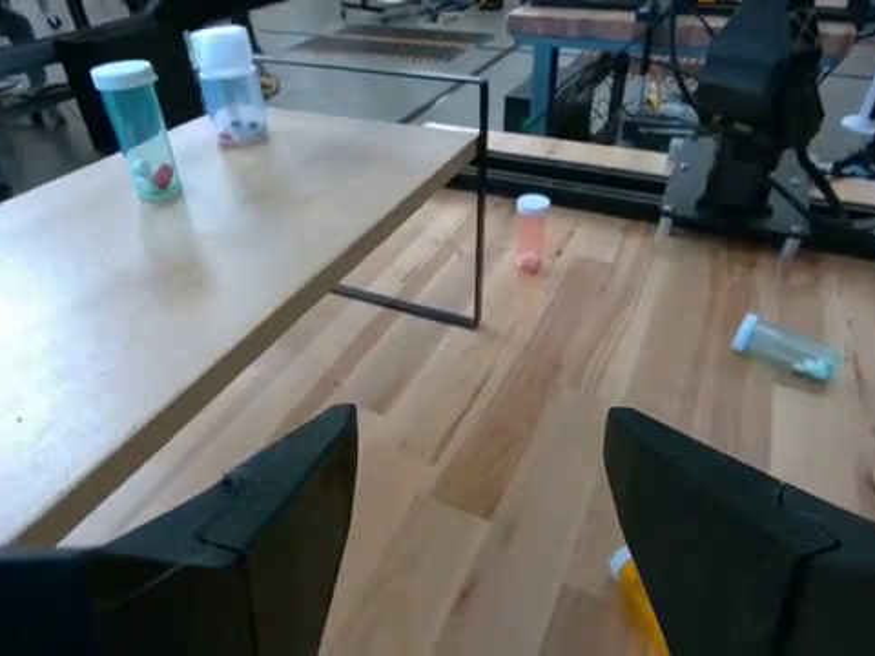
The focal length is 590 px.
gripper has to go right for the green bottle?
no

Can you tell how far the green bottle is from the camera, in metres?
Its depth is about 0.279 m.

